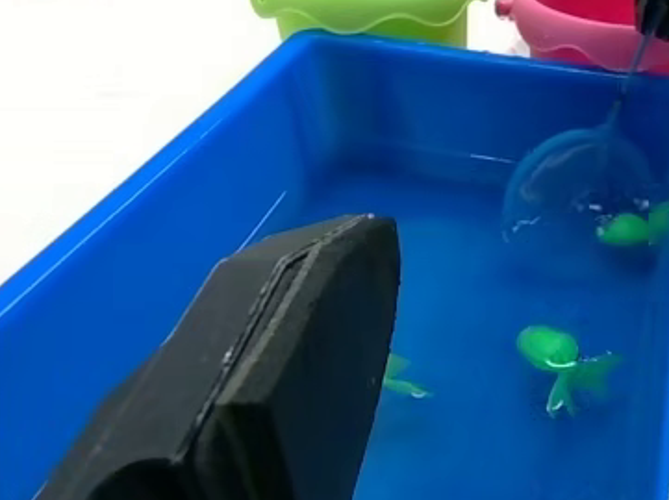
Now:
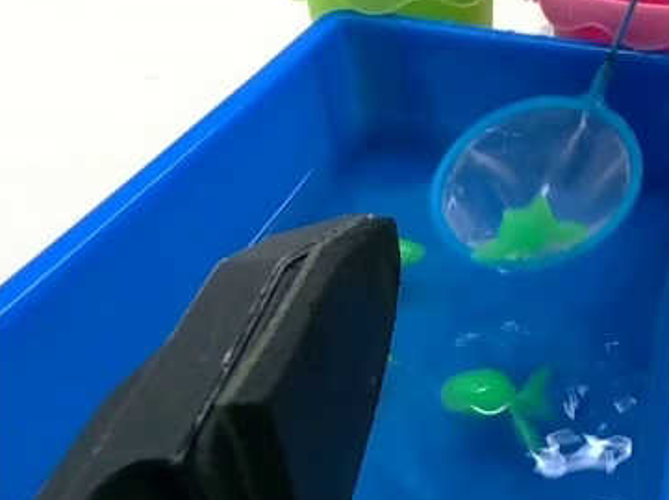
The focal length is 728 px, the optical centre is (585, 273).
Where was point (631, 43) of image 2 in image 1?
[609, 65]
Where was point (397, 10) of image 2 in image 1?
[369, 29]
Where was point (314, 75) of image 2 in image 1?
[283, 96]
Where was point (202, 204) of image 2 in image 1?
[167, 234]
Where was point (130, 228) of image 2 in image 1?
[89, 263]
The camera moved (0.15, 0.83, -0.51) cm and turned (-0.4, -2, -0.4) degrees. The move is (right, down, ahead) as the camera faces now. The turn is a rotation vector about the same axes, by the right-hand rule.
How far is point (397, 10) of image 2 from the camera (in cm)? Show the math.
Same point in image 1: (369, 29)
Lens distortion: small
Without the rotation = (369, 29) rotated by (0.4, 2, 0.4) degrees = (398, 24)
Parallax in y = 24 − 10 = 14 px
Pixels from centre = 24 − 273 = -249 px
Depth = (focal length × move down − pixels from centre × move ahead) / parallax = (728 × 0.83 − (-249) × (-0.51)) / 14 = (604.24 − 126.99) / 14 = 477.25 / 14 = 34.1 cm
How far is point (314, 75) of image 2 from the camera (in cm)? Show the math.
Same point in image 1: (283, 96)
Lens distortion: small
Without the rotation = (283, 96) rotated by (0.4, 2, 0.4) degrees = (313, 91)
Parallax in y = 91 − 75 = 16 px
Pixels from centre = 91 − 273 = -182 px
Depth = (focal length × move down − pixels from centre × move ahead) / parallax = (728 × 0.83 − (-182) × (-0.51)) / 16 = (604.24 − 92.82) / 16 = 511.42 / 16 = 32.0 cm
